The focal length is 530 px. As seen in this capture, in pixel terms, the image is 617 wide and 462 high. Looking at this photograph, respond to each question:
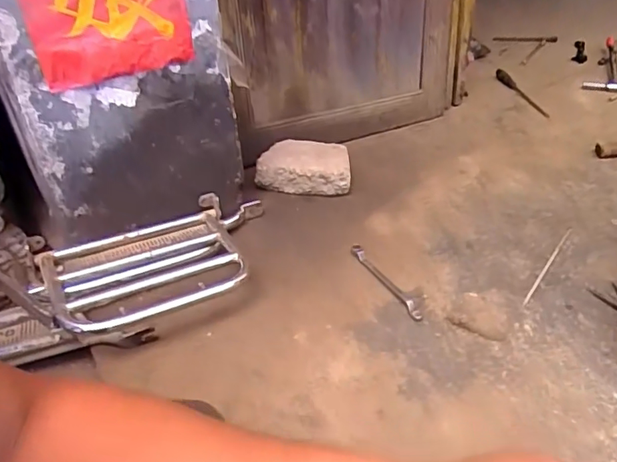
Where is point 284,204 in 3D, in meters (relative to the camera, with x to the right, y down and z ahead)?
(-0.057, -0.063, 1.264)

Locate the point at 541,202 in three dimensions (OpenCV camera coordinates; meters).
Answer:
(0.547, -0.067, 1.232)

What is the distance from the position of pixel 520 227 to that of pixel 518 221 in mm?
26

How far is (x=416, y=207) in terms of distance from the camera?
1.186 meters

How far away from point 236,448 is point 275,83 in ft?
3.645

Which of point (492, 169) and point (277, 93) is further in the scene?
point (492, 169)

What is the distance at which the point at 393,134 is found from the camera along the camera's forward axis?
1472 millimetres

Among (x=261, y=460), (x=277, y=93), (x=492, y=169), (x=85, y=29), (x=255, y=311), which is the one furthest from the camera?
(x=492, y=169)

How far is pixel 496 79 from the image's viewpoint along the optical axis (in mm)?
1869

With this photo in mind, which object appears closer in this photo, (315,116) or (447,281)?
(447,281)

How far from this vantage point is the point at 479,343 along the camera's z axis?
89.5cm

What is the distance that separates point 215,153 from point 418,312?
0.499m

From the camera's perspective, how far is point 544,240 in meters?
1.105

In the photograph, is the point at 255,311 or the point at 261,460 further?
the point at 255,311

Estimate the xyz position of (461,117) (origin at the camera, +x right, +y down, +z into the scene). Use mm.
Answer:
(471, -350, 1616)

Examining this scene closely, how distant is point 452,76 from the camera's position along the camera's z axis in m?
1.567

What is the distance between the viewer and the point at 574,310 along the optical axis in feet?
3.110

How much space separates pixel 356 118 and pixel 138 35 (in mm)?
669

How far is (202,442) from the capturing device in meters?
0.292

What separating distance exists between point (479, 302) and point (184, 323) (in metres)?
0.534

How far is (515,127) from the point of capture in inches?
61.65

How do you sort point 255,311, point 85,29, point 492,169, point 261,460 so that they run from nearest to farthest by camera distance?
point 261,460 < point 85,29 < point 255,311 < point 492,169

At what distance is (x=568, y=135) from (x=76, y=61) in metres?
1.274
